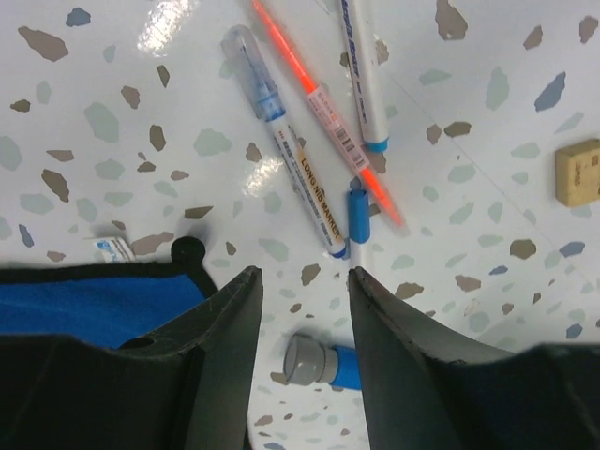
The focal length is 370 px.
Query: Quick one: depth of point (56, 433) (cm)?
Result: Approx. 3 centimeters
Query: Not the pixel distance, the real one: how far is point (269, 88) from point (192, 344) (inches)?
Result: Approx. 5 inches
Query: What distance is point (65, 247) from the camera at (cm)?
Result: Approx. 23 centimeters
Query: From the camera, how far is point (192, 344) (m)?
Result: Approx. 0.07 meters
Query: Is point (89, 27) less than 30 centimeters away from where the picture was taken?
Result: Yes
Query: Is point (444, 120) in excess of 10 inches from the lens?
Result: No
